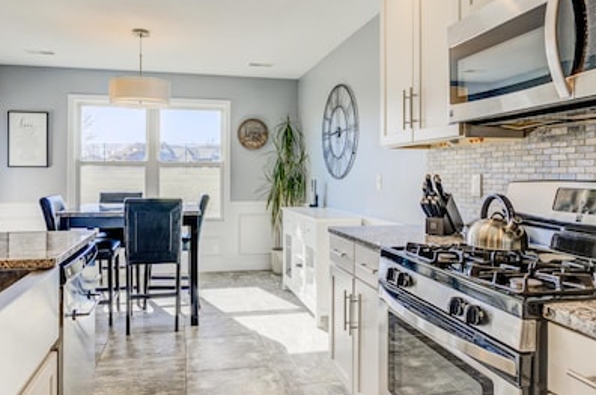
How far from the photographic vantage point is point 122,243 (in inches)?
163

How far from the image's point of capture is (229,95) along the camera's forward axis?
586cm

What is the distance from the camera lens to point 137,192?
5.50 meters

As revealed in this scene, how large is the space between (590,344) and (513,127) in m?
1.20

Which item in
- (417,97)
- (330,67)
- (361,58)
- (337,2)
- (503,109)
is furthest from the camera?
(330,67)

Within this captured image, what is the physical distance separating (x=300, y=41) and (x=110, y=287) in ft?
8.70

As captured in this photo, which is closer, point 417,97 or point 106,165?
point 417,97

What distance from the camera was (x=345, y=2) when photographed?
3339 millimetres

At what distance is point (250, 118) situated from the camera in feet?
19.5

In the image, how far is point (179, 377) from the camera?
2.89 meters

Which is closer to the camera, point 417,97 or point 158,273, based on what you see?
point 417,97

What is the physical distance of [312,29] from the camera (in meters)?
3.95

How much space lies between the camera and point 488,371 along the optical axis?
1325 mm

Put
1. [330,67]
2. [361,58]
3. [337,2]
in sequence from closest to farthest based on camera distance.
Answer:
[337,2], [361,58], [330,67]

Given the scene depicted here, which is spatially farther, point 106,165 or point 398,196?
point 106,165

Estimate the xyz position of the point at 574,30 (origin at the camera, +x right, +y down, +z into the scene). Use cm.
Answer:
(78, -47, 136)

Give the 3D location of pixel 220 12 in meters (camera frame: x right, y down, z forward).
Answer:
(-0.58, -1.38, 3.53)

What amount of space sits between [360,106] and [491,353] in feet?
9.65

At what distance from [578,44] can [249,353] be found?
2.66 m

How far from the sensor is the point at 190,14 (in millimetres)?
3549

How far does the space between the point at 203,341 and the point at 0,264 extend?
205cm

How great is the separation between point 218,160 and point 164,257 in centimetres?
240

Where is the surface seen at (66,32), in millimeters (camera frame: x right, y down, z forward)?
(-1977, -1411, 4020)
